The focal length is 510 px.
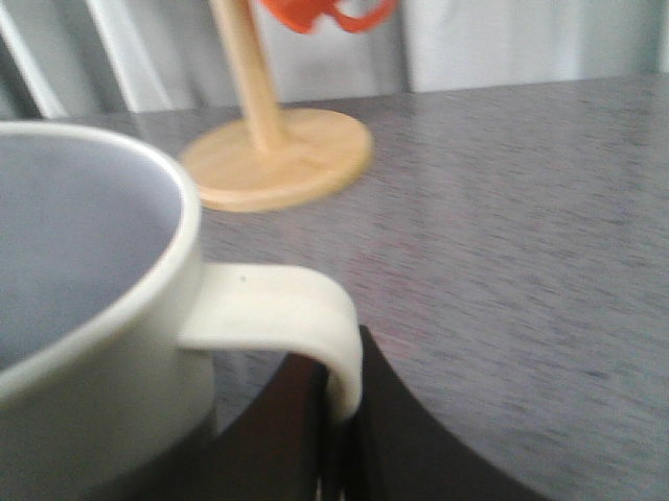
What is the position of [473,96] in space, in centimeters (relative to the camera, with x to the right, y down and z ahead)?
(10.9, -10.9, 39.6)

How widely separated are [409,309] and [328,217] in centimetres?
8.8

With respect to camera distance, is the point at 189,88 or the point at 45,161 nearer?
the point at 45,161

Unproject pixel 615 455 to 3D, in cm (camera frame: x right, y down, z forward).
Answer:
(8.3, 6.4, 15.2)

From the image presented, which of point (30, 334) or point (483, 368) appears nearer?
point (30, 334)

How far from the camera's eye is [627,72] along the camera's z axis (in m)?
0.397

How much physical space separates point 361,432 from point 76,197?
77 millimetres

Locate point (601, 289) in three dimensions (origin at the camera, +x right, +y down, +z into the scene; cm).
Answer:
(10.9, 2.1, 20.8)

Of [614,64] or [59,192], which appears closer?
[59,192]

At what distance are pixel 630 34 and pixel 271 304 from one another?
415mm

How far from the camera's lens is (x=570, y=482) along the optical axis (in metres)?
0.148

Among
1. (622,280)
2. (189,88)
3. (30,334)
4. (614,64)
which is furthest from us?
(189,88)

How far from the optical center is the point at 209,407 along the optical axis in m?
0.100

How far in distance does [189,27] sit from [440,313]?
15.03 inches

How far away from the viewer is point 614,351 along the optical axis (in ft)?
0.600

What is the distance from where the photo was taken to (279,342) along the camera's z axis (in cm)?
6.9

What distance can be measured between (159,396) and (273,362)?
13.1 centimetres

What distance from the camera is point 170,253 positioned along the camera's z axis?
0.228 feet

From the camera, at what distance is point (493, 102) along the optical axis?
1.244 feet

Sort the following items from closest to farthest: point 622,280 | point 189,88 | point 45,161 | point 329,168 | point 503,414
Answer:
point 45,161 → point 503,414 → point 622,280 → point 329,168 → point 189,88

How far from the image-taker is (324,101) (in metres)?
0.441

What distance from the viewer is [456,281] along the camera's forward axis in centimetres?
22.5
